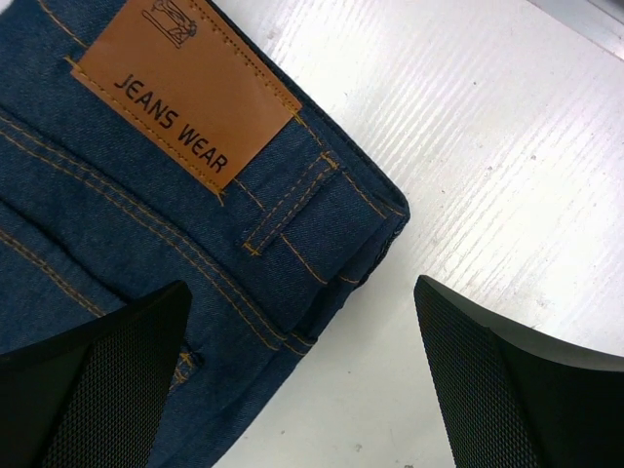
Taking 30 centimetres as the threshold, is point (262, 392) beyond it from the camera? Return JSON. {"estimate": false}
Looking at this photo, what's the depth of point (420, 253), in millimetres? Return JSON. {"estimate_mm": 187}
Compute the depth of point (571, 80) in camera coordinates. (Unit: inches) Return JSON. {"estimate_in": 6.5}
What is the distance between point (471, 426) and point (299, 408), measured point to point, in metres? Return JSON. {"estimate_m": 0.134}
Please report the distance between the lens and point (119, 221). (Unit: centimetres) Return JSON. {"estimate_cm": 16.5}
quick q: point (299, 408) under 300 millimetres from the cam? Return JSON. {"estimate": true}
